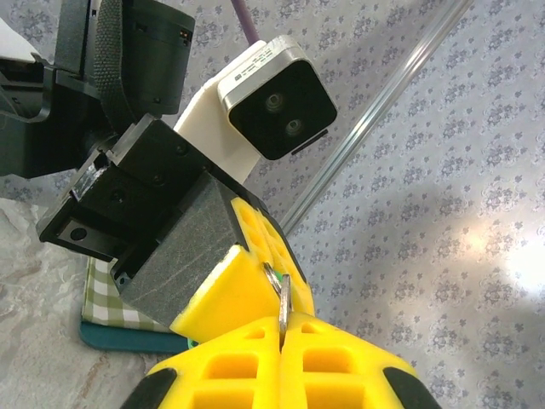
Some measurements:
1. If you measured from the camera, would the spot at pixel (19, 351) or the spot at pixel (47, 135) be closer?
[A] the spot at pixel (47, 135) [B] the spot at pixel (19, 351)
[A]
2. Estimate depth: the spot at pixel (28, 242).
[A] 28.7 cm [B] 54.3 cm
[B]
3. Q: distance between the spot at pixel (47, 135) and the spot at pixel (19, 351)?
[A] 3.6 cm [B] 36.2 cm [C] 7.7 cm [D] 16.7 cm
[B]
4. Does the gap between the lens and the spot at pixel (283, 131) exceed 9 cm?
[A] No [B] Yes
[B]
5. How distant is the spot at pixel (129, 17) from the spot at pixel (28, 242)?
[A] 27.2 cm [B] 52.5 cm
[B]
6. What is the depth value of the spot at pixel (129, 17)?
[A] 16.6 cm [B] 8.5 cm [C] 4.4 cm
[A]
